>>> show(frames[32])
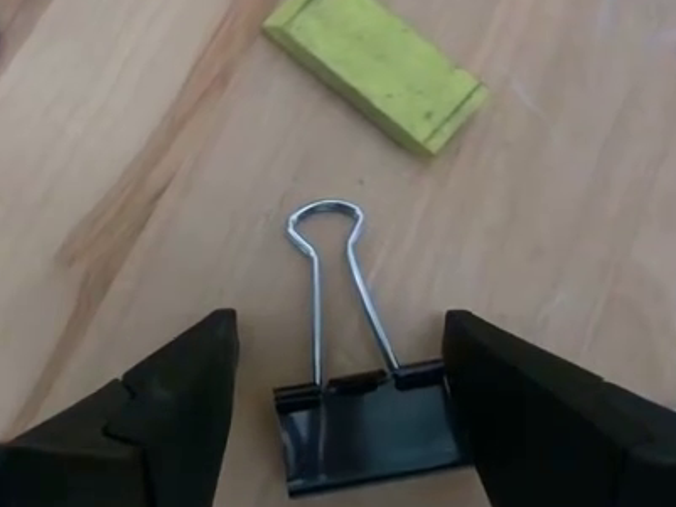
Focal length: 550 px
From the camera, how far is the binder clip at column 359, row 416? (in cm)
approximately 10.4 centimetres
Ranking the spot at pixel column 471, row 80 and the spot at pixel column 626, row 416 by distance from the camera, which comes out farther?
the spot at pixel column 471, row 80
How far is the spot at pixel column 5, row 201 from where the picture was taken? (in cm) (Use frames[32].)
approximately 10.7 centimetres
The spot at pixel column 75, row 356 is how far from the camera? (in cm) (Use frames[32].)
approximately 10.5 centimetres
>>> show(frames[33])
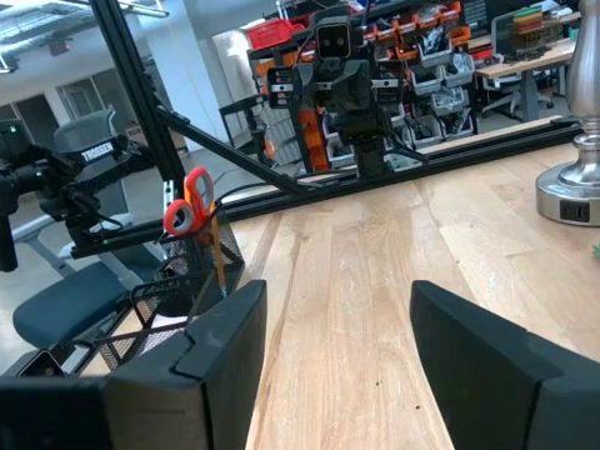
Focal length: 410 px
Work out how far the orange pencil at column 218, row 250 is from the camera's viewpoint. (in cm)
approximately 49.7 centimetres
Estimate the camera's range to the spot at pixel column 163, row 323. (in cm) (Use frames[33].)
approximately 46.1 centimetres
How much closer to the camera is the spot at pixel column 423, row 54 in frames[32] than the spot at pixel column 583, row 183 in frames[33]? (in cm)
31.3 centimetres
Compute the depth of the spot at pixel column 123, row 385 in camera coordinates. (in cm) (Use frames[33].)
approximately 3.7 centimetres
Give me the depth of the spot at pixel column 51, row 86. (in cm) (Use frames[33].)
approximately 455.6 centimetres
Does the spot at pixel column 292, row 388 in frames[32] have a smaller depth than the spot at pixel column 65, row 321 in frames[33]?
yes
